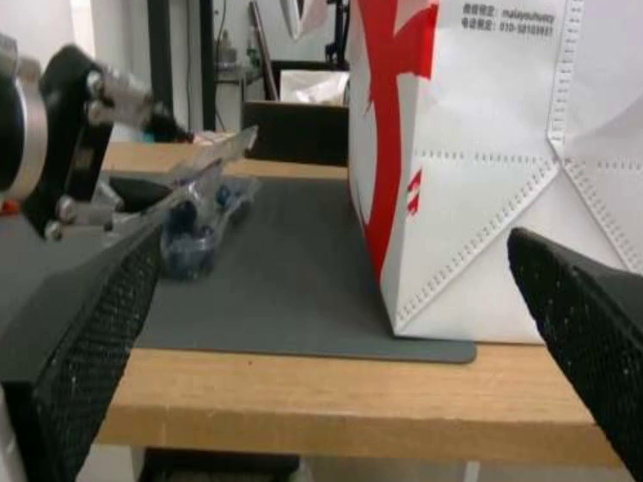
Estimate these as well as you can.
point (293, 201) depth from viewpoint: 55.0cm
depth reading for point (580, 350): 9.4cm
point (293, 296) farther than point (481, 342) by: 4.5cm
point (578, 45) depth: 25.1cm
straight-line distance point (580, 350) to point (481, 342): 20.4cm
